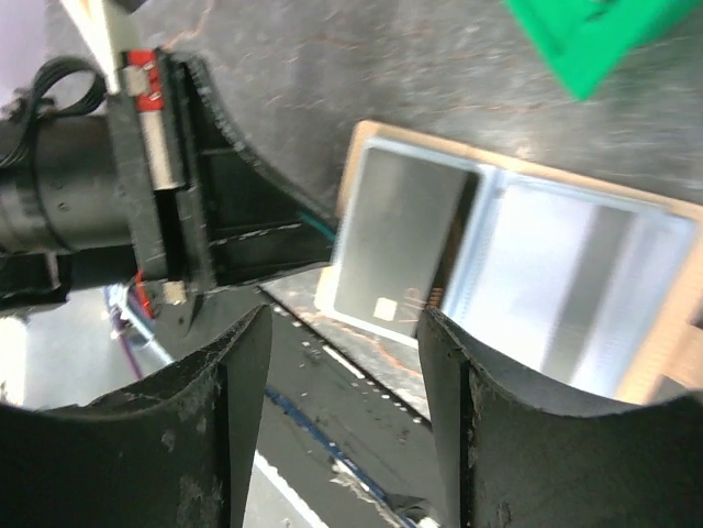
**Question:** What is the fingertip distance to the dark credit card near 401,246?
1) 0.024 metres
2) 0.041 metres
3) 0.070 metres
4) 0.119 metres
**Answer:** 3

